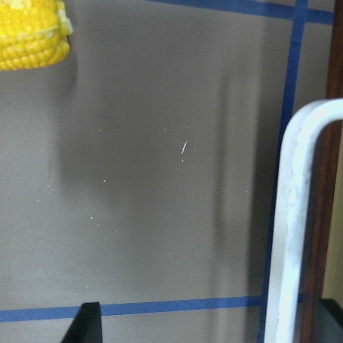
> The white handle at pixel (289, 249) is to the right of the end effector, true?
Yep.
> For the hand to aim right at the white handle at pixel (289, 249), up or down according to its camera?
up
